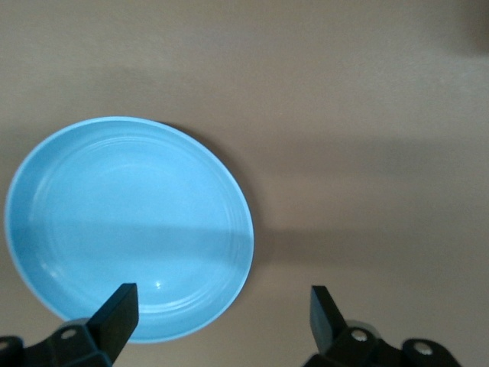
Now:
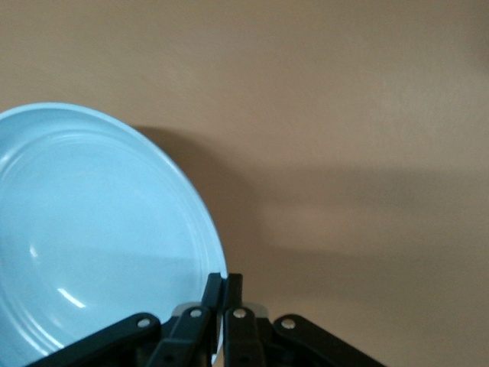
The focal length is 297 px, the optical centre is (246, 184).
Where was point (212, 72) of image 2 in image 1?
[185, 59]
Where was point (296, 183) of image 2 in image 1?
[269, 159]
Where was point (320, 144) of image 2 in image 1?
[288, 122]
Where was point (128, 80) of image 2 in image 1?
[108, 70]
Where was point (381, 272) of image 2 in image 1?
[348, 235]
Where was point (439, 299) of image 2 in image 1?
[400, 256]
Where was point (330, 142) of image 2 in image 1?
[297, 120]
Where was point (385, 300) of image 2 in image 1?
[353, 260]
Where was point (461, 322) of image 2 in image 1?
[420, 275]
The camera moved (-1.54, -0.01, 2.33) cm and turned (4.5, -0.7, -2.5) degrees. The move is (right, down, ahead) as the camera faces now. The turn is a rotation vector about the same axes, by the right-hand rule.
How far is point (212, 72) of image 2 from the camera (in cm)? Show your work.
Match in image 1: (185, 59)
Lens distortion: small
Corrected for the turn = (185, 59) rotated by (-4.5, 0.7, 2.5) degrees = (195, 84)
Shift in x = 195 - 212 = -17 px
Pixels from centre = 195 - 246 = -51 px
Depth = (focal length * move right - pixels from centre * move ahead) / shift = (297 * (-1.54) - (-51) * 2.33) / (-17) = (-457.38 - (-118.83)) / (-17) = -338.55 / (-17) = 19.9 cm
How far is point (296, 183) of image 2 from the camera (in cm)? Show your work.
Match in image 1: (269, 159)
Lens distortion: small
Corrected for the turn = (269, 159) rotated by (-4.5, 0.7, 2.5) degrees = (273, 183)
Shift in x = 273 - 296 = -23 px
Pixels from centre = 273 - 246 = 27 px
Depth = (focal length * move right - pixels from centre * move ahead) / shift = (297 * (-1.54) - 27 * 2.33) / (-23) = (-457.38 - 62.91) / (-23) = -520.29 / (-23) = 22.6 cm
